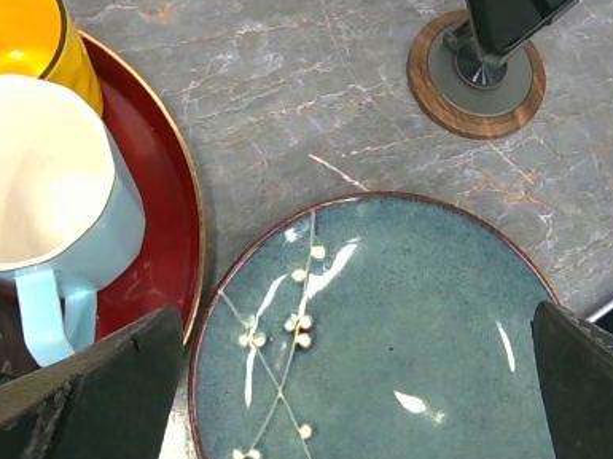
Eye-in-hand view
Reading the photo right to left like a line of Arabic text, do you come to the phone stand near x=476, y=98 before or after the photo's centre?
Before

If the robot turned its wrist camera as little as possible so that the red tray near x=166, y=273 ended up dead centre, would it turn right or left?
Left

